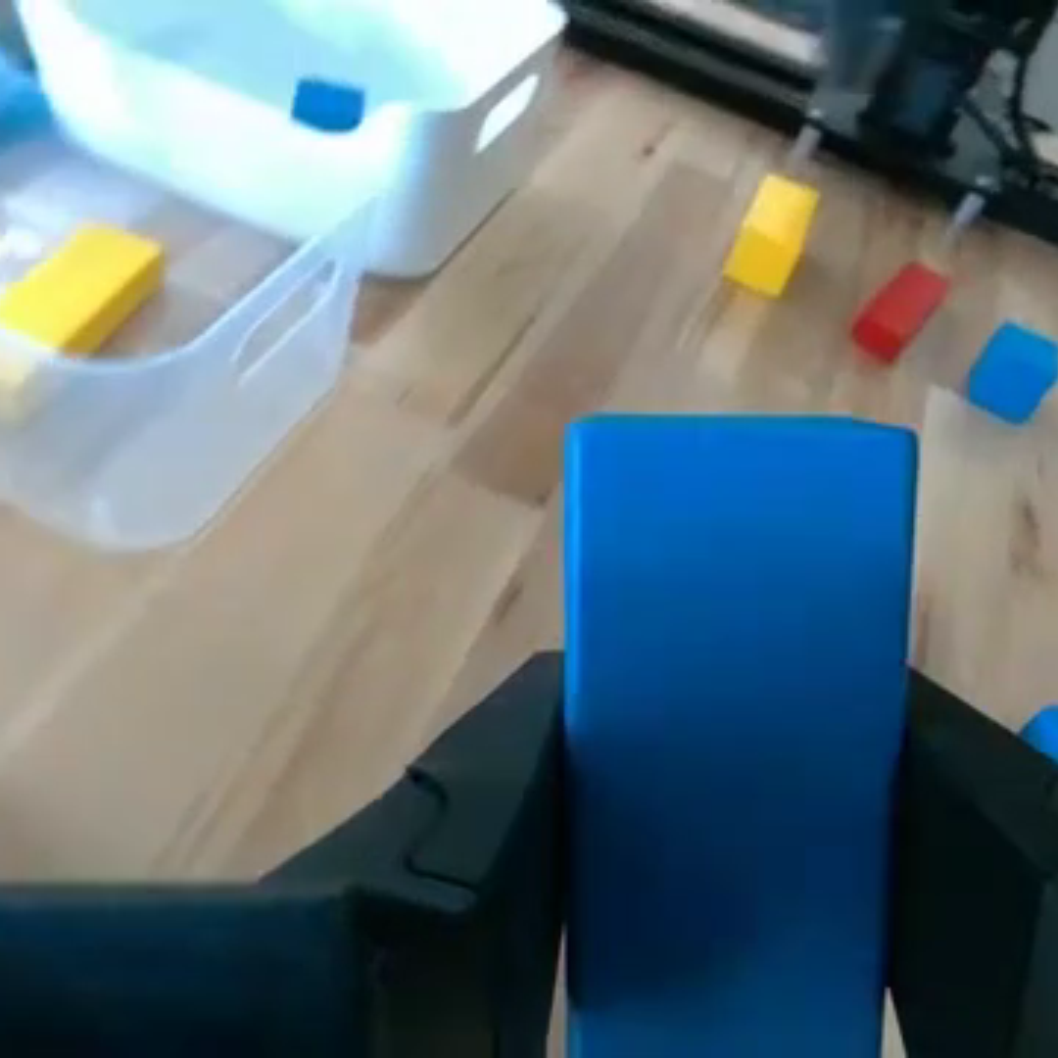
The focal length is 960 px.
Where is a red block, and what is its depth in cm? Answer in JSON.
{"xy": [900, 307], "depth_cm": 46.3}
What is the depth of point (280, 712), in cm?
26.6
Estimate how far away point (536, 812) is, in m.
0.08
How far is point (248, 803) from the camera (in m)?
0.25
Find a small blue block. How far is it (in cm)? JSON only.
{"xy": [1018, 365], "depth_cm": 43.6}
